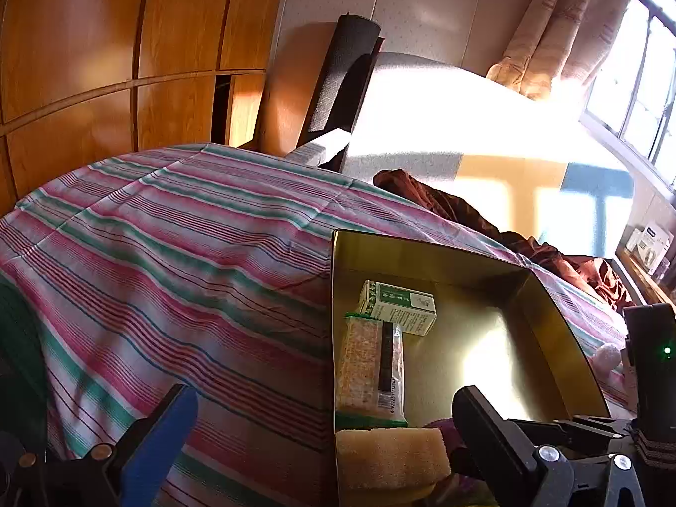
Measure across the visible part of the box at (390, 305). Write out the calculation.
Physical size ≈ 7.8 cm
Opposite edges: (359, 297), (436, 318)
Size in pixels = √((436 − 359)² + (318 − 297)²) = 80 px
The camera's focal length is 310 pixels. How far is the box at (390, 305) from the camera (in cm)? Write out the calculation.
Depth = focal length × physical size ÷ size in pixels = 310 × 7.8 ÷ 80 = 30.2 cm
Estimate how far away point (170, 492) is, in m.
0.152
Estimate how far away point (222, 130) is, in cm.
100.2
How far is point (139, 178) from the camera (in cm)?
45.4
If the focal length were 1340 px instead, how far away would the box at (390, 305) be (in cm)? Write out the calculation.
Depth = focal length × physical size ÷ size in pixels = 1340 × 7.8 ÷ 80 = 130.7 cm
